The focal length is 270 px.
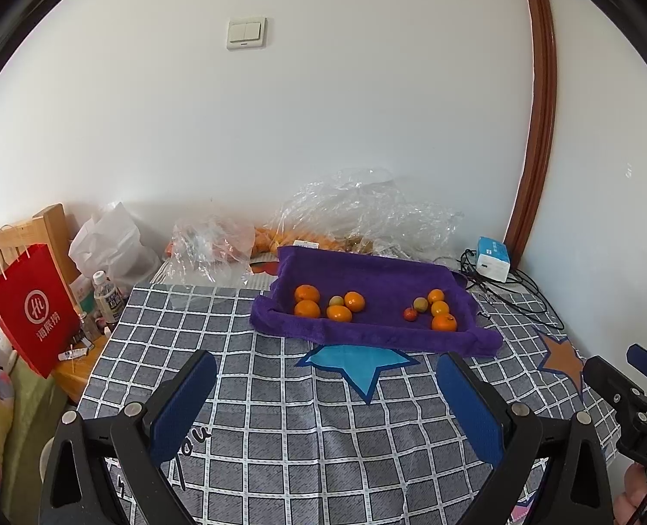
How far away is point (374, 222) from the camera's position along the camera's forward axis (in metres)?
0.606

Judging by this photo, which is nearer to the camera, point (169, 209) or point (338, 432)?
point (338, 432)

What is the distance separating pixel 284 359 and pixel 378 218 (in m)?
0.397

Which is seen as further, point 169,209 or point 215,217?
point 169,209

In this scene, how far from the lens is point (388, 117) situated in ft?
1.774

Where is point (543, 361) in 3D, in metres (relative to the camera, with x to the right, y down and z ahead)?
(0.397, 0.172, 0.331)

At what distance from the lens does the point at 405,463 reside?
0.219 meters

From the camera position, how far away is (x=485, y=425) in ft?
0.200

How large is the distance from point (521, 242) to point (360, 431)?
743 mm

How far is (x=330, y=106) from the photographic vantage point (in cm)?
52.4

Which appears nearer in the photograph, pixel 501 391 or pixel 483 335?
pixel 501 391

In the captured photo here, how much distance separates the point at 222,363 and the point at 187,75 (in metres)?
0.621

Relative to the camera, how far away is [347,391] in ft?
1.004

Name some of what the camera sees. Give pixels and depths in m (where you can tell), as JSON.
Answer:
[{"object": "small red fruit", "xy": [410, 314], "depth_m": 0.417}, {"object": "blue-white box", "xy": [493, 258], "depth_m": 0.552}, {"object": "purple towel-lined tray", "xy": [374, 275], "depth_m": 0.533}, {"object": "red paper bag", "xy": [29, 309]}]

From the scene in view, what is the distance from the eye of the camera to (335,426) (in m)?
0.260

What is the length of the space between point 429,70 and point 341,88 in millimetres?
224

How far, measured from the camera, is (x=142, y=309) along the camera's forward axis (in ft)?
1.241

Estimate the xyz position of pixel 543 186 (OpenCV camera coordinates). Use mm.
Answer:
(639, -235, 554)
